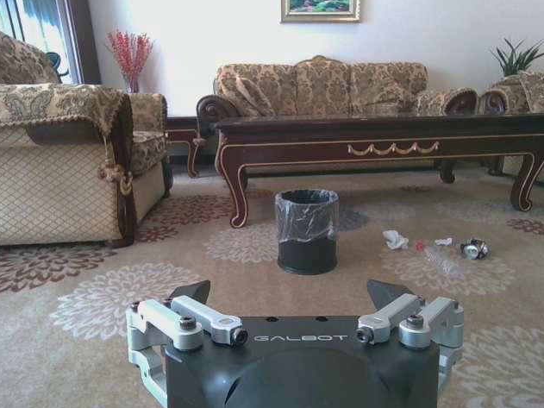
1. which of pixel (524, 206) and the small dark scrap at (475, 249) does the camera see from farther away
Pixel (524, 206)
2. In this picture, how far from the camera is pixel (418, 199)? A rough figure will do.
2.1 metres
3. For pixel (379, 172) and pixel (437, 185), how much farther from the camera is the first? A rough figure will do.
0.5 metres
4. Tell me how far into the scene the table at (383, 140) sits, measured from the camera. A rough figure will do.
1.6 metres
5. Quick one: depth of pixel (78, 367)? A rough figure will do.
0.8 metres
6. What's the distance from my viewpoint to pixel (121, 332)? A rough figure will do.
0.9 metres
